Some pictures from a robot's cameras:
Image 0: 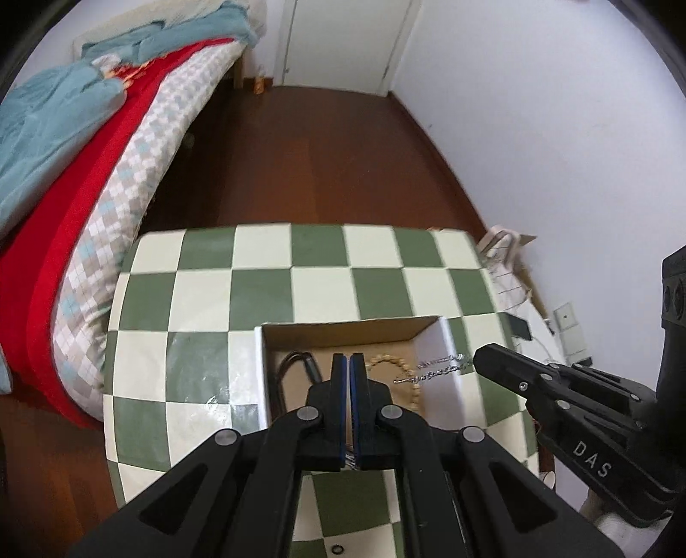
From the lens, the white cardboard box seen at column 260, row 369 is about 19.3 cm away.
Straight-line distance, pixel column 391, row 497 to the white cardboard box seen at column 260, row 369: 20.3 cm.
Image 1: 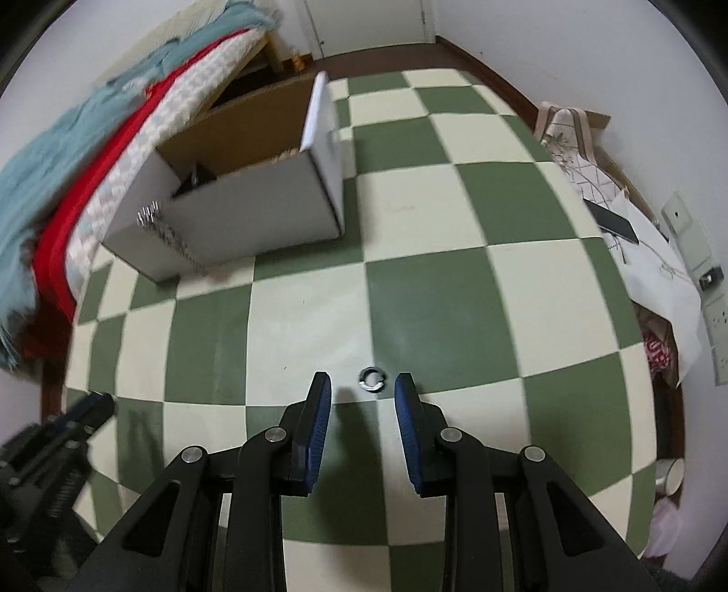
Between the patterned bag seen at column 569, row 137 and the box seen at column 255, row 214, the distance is 72.2 cm.
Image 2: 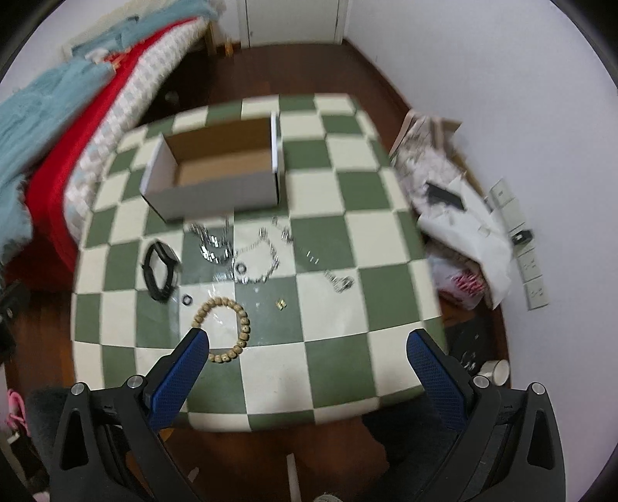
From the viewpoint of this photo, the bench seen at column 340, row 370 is 25.3 cm away.
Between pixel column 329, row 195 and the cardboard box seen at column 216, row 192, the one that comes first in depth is the cardboard box seen at column 216, row 192.
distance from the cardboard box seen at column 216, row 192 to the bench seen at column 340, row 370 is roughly 26.2 cm
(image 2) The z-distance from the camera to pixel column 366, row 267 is 29.8 cm.
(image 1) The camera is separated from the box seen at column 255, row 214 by 15.0 cm.
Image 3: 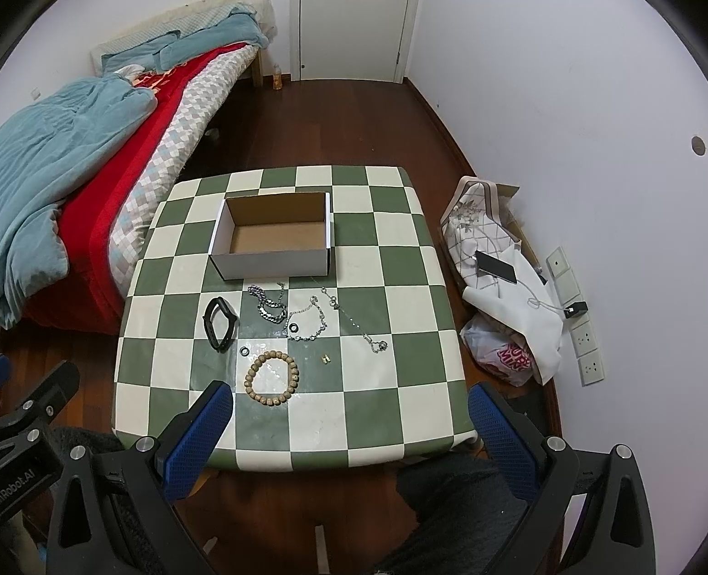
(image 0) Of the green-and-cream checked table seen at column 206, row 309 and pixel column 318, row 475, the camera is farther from the green-and-cream checked table seen at column 206, row 309.
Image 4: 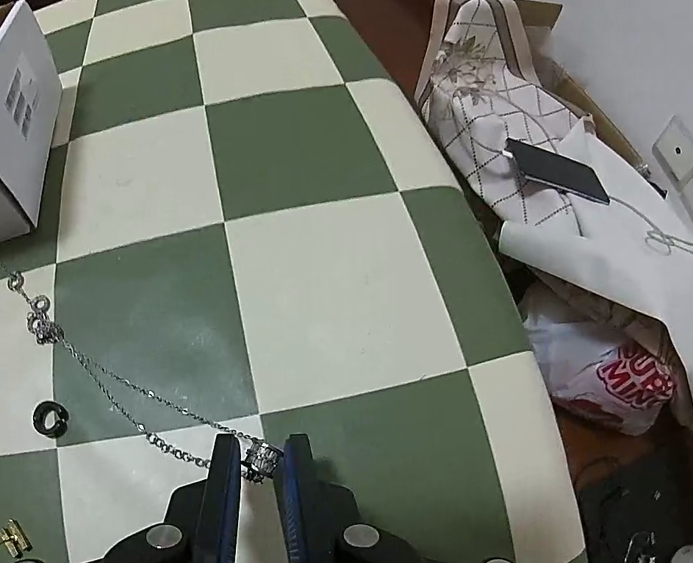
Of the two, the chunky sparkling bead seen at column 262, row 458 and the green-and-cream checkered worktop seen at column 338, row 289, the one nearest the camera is the chunky sparkling bead.
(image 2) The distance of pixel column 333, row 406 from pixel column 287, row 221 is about 24.1 cm.
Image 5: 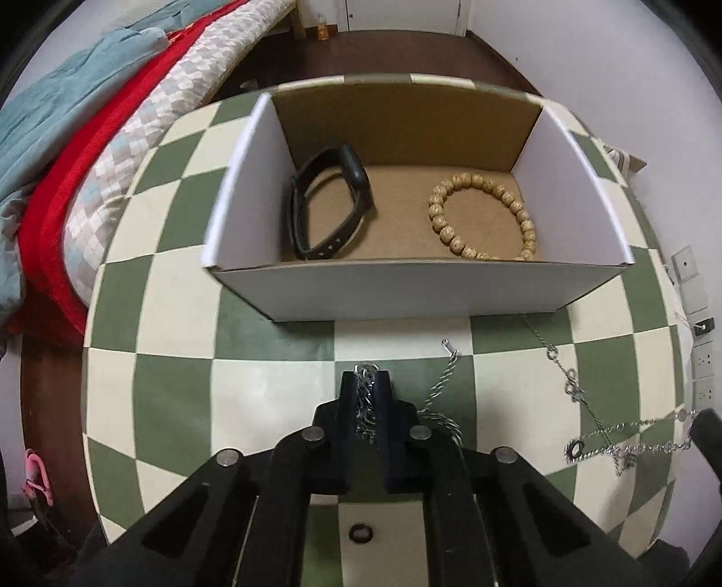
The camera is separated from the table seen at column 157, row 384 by 14.4 cm.
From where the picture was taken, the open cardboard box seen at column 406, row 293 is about 11.3 cm away.
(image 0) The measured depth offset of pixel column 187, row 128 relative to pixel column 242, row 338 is 24.2 cm.
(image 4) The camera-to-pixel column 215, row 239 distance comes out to 17.7 cm.
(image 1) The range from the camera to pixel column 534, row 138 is 19.1 cm.
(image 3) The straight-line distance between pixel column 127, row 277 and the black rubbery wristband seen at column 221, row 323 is 30.1 cm.
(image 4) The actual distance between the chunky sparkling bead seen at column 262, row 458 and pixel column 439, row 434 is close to 6.0 cm.
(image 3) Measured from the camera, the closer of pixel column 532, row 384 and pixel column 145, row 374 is pixel column 145, row 374.
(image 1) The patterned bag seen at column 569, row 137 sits 43.5 cm from the camera.
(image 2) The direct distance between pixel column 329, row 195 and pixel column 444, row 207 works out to 49.7 cm.
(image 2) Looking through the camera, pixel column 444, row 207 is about 63.3 cm away.
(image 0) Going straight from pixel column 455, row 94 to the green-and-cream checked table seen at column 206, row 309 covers 155.4 cm.
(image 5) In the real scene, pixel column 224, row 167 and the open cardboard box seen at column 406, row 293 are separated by 20.0 cm, point to point.
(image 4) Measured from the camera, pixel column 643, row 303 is 41.0 cm away.
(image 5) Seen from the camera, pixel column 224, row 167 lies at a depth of 19.8 cm.
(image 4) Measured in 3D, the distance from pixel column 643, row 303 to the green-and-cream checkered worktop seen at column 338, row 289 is 40.4 cm.
